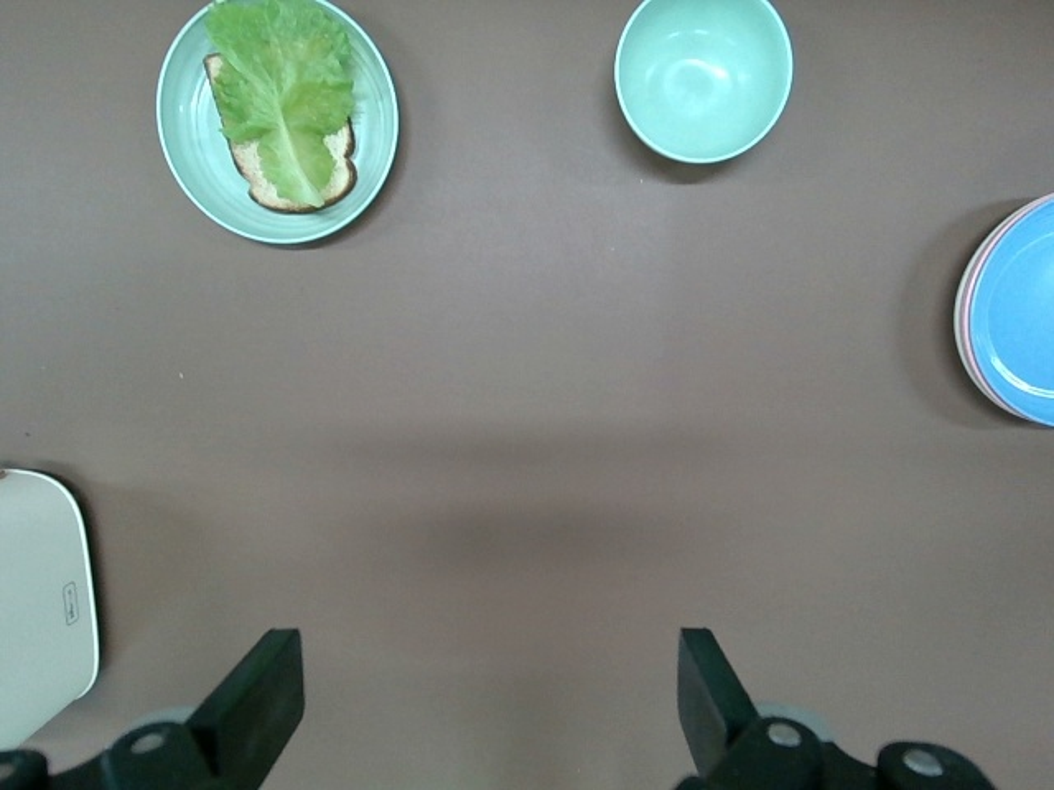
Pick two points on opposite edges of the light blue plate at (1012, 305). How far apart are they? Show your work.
Real span ≈ 15.1 cm
Edges: (1011, 226), (1011, 407)
Span in pixels = 407 - 226 = 181 px
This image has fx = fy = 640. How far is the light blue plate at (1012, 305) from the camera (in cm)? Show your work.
Depth = focal length × real span / span in pixels = 640 × 15.1 / 181 = 53.4 cm
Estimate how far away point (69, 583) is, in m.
0.568
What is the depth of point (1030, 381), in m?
0.548
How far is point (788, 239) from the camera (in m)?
0.548
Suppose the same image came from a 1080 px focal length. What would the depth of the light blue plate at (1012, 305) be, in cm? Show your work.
Depth = focal length × real span / span in pixels = 1080 × 15.1 / 181 = 90.1 cm
